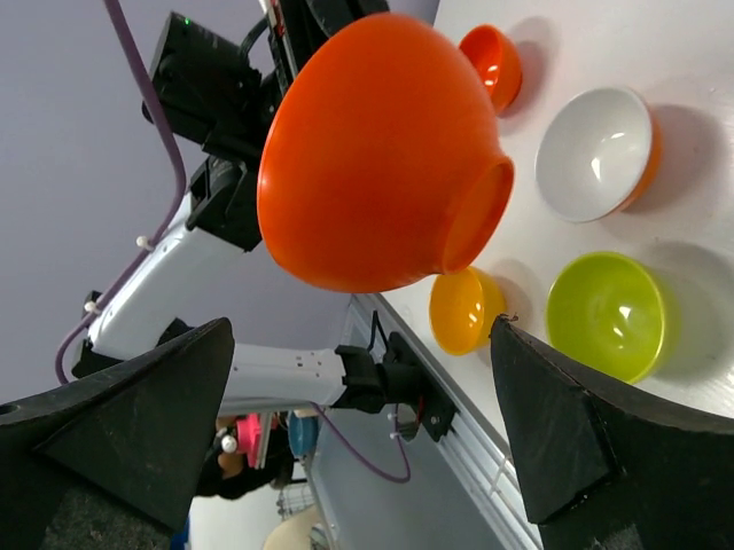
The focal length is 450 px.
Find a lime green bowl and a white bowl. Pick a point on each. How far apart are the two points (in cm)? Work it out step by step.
Lime green bowl: at (610, 317), depth ≈ 39.5 cm
White bowl: at (598, 159), depth ≈ 43.1 cm
Difference across the image ≈ 14.9 cm
Depth difference = 43.1 - 39.5 = 3.6 cm
Distance = sqrt(difference across the image^2 + depth difference^2) = sqrt(14.9^2 + 3.6^2) = 15.3 cm
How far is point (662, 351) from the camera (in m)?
0.318
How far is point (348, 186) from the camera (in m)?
0.135
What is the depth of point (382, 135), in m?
0.132
